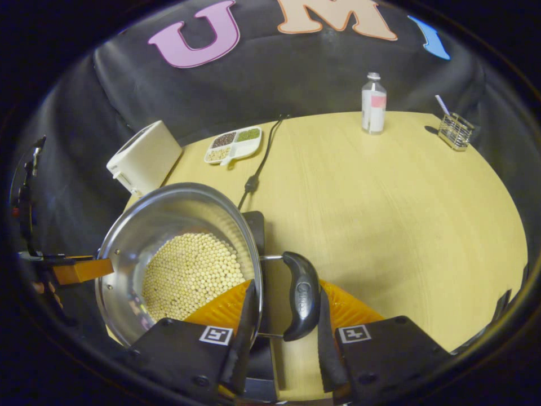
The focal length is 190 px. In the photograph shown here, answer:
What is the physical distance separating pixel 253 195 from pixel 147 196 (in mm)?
208

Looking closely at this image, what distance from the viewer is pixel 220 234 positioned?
233 millimetres

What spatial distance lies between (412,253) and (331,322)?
0.23m

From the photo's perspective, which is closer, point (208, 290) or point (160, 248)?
point (208, 290)

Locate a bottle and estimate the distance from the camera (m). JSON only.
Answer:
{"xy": [373, 104], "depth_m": 0.327}

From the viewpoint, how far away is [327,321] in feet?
0.26

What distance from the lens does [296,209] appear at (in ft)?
1.06

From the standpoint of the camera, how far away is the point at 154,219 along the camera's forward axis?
0.24 m

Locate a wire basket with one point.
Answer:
(455, 131)

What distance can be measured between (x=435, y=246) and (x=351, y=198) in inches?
7.28

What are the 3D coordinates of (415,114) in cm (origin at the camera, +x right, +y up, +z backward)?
(53.1, 38.7, -43.6)

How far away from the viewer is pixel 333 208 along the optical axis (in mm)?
303

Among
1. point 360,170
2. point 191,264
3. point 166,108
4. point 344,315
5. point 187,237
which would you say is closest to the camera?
point 344,315

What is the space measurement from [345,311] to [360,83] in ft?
2.15

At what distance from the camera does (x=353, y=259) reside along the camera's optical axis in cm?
23.6

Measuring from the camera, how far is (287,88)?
46.9 cm

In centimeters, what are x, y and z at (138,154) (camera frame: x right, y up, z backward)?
(-34.9, 14.8, -37.3)

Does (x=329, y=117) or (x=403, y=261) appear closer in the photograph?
(x=403, y=261)

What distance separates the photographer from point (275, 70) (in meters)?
0.41
